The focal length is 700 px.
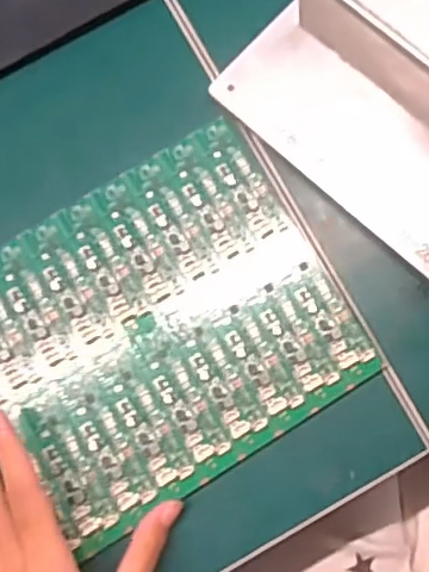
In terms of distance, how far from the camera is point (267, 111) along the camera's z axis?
0.39 meters

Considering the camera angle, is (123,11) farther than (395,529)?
No

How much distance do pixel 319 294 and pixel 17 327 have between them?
16.4cm

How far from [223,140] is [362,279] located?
0.366ft

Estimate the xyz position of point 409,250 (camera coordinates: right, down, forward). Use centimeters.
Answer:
(10.6, -1.9, 37.2)

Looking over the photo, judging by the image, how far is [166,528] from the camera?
35.8 centimetres

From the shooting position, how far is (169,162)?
0.40 meters

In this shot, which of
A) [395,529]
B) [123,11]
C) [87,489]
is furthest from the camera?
[395,529]

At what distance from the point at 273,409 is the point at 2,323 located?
0.15 m

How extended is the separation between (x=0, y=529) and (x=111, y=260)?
0.14m

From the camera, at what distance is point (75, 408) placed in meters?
0.38

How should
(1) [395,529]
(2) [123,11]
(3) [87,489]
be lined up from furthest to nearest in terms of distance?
(1) [395,529], (2) [123,11], (3) [87,489]

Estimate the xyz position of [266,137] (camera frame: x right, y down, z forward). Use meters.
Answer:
(0.030, -0.084, 0.391)

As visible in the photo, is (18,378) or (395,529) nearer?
(18,378)

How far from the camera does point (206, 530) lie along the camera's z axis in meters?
0.37

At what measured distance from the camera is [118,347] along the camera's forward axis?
1.259ft

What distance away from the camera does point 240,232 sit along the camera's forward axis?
38.7 centimetres

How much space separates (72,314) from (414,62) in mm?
221

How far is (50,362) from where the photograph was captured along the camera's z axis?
0.39 metres

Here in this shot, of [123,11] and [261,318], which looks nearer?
[261,318]

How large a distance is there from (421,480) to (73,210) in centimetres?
32.9

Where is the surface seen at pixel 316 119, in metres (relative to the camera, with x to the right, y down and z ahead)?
(0.058, -0.094, 0.389)

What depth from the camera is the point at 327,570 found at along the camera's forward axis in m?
0.47
